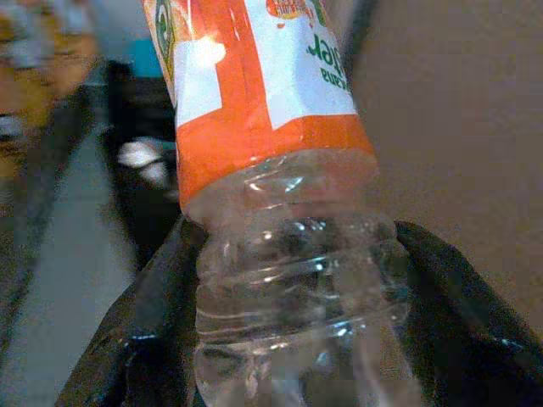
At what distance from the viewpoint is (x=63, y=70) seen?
2.761 ft

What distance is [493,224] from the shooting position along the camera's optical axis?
37.3cm

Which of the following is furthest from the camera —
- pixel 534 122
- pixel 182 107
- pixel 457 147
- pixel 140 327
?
pixel 457 147

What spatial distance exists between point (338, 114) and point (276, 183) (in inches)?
0.90

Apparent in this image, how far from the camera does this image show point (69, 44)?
876 mm

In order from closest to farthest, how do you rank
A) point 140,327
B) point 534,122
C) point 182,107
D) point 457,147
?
point 140,327, point 182,107, point 534,122, point 457,147

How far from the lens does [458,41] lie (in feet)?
1.289

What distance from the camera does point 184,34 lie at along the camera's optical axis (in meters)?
0.084

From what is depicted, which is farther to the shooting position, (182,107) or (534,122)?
(534,122)

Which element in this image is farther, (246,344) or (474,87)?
(474,87)

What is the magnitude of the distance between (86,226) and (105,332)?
36.49 inches

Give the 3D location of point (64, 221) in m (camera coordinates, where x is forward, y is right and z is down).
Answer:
(0.869, -0.531, 0.055)

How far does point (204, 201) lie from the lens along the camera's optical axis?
0.076 metres

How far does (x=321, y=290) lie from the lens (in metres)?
0.070

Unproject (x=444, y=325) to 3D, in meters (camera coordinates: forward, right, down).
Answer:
(0.068, 0.034, 0.025)

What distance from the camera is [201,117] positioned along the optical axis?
7.7cm

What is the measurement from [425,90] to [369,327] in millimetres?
454

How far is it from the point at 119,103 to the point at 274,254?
0.992 metres

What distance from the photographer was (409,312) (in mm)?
73

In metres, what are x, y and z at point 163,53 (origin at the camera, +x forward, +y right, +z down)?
(0.092, -0.029, -0.040)

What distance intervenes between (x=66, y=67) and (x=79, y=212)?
368 millimetres

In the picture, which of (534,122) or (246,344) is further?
(534,122)

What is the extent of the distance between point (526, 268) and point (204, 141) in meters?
0.391
